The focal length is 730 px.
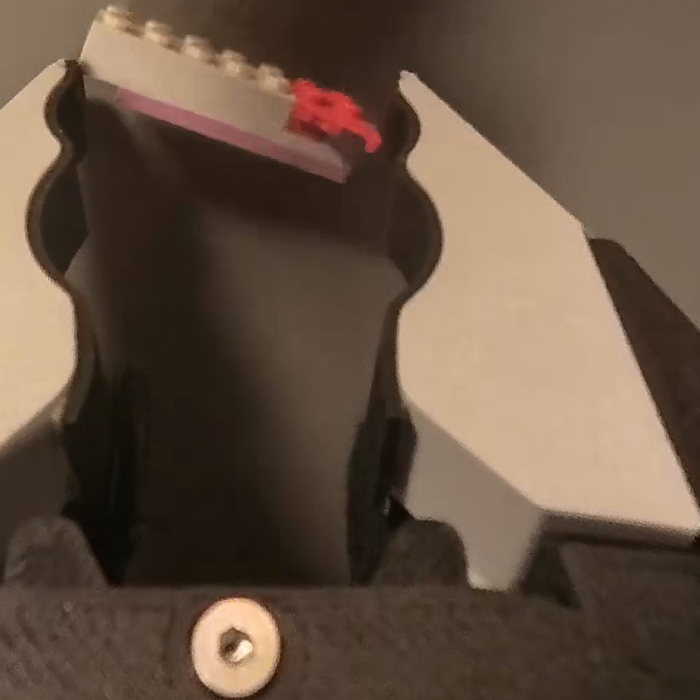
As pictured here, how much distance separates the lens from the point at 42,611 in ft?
0.185

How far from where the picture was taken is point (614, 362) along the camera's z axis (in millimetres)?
84

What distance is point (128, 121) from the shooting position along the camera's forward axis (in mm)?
144

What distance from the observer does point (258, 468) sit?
0.493 ft

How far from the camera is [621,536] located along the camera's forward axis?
2.83 inches
